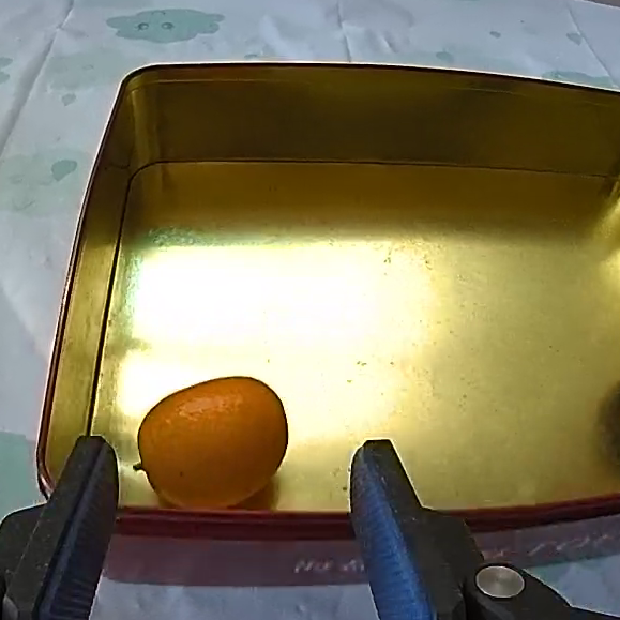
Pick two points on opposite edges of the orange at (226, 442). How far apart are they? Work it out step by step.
Real size: about 3.9 cm
Endpoints: (139, 457), (287, 432)
Size in pixels = sqrt((287 - 139)^2 + (457 - 432)^2) = 150 px
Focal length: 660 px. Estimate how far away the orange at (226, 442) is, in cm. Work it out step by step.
Distance from the camera = focal length * real size / size in pixels = 660 * 3.9 / 150 = 17.2 cm
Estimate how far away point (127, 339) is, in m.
0.219
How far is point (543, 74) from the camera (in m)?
0.341
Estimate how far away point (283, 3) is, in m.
0.381
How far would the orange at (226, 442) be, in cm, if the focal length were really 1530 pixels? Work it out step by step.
Distance from the camera = focal length * real size / size in pixels = 1530 * 3.9 / 150 = 39.8 cm
